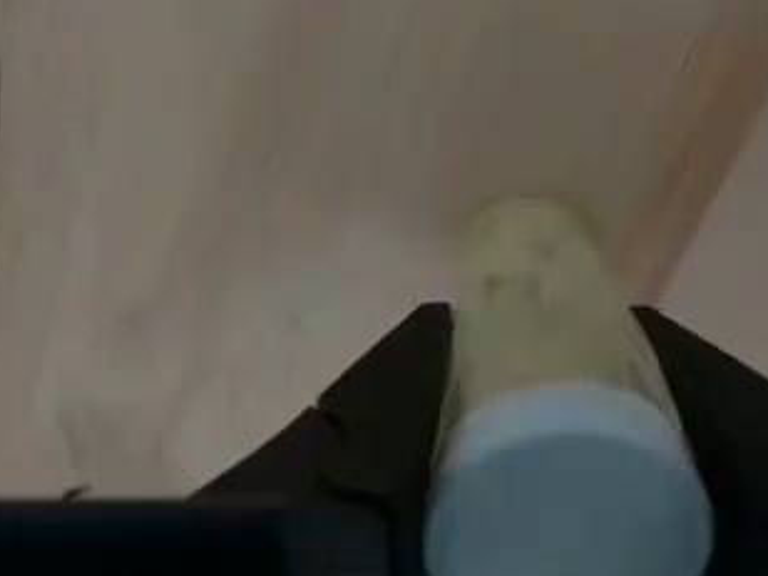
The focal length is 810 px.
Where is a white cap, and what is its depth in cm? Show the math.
Location: (572, 515)
Edge pixels: (431, 513), (709, 513)
Size in pixels = 709 − 431 = 278 px
Real size ≈ 2.4 cm
Distance from the camera = focal length × real size / size in pixels = 810 × 2.4 / 278 = 7.0 cm
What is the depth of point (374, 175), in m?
0.127
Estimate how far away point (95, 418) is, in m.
0.143
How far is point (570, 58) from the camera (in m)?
0.121
